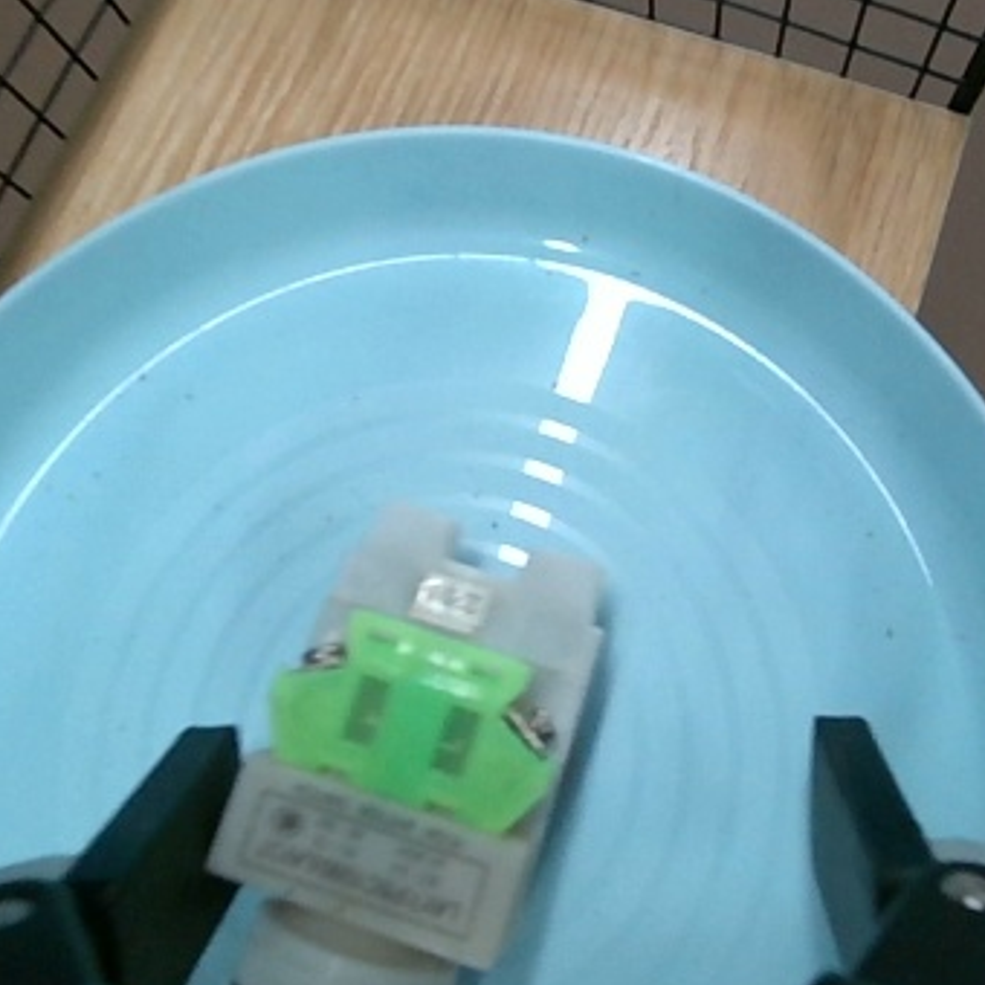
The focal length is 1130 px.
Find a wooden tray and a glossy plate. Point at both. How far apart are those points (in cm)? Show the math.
Wooden tray: at (540, 79), depth ≈ 20.4 cm
Glossy plate: at (824, 467), depth ≈ 17.5 cm
Difference across the image ≈ 8.1 cm
Depth difference = 20.4 - 17.5 = 2.9 cm
Distance = √(difference across the image² + depth difference²) = √(8.1² + 2.9²) = 8.6 cm
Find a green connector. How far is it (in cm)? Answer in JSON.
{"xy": [418, 757], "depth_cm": 14.3}
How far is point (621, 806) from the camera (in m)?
0.17
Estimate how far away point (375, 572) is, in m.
0.16
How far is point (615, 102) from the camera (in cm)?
20.2
